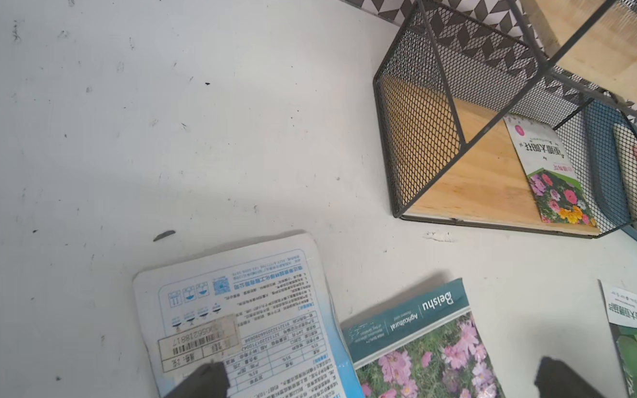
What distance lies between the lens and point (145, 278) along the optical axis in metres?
0.195

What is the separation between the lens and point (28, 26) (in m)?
0.241

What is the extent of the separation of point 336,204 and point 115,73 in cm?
18.1

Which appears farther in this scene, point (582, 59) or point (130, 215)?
point (130, 215)

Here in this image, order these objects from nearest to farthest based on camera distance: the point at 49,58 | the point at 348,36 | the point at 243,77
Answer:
the point at 49,58 < the point at 243,77 < the point at 348,36

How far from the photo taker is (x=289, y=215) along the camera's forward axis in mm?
244

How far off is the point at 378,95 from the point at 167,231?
0.761ft

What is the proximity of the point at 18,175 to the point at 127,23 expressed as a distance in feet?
0.447

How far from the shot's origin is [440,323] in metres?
0.235

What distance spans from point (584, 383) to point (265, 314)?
16.6 centimetres

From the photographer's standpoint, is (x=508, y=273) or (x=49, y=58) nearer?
(x=49, y=58)

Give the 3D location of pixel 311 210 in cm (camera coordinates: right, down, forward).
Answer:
(-0.3, 0.8, 25.2)

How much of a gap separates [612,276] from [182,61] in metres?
0.514

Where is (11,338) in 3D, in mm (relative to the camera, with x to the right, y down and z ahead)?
(-136, 58, 170)

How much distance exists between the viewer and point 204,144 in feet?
0.805

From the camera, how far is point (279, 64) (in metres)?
0.309

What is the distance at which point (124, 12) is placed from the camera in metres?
0.273

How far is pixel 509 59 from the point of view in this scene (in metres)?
0.475

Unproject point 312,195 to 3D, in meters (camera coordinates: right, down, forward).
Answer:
(-0.002, -0.003, 0.258)

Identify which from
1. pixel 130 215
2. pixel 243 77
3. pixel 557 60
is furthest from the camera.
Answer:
pixel 243 77

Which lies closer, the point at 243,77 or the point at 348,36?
the point at 243,77

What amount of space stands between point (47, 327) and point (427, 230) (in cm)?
25.3

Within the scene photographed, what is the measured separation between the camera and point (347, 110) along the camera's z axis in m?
0.315
